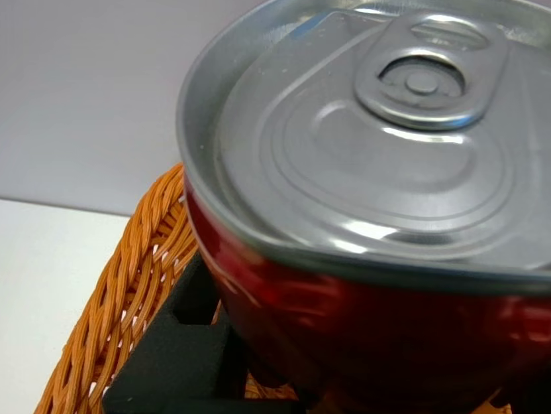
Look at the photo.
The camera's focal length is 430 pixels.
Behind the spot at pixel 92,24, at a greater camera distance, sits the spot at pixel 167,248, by 0.03 m.
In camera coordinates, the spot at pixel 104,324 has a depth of 0.16 m.
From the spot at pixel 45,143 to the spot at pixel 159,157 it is 0.07 m.
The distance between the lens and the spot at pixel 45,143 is 0.25 m.
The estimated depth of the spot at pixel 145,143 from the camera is 0.22 m.
